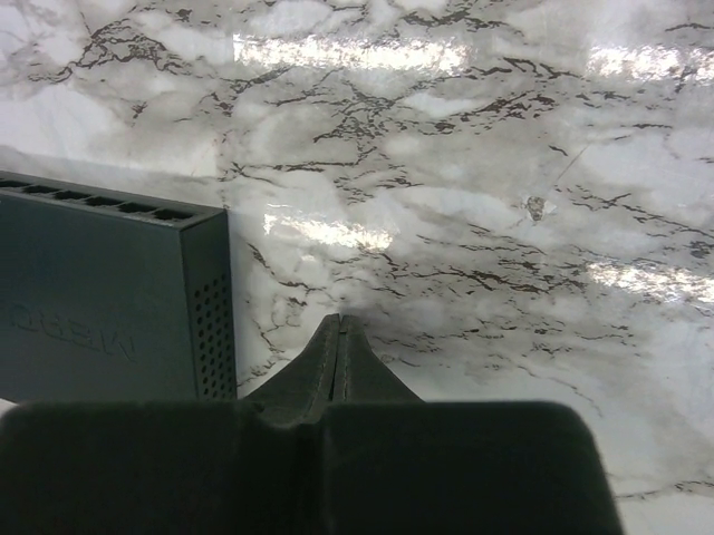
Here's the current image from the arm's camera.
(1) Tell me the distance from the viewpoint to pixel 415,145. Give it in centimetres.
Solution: 12.4cm
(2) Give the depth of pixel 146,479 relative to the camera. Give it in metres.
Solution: 0.030m
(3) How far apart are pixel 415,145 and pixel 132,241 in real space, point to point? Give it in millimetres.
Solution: 92mm
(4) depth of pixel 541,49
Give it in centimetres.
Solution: 10.6cm
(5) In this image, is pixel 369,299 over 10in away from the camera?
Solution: No
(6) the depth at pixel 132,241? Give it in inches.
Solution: 5.4in
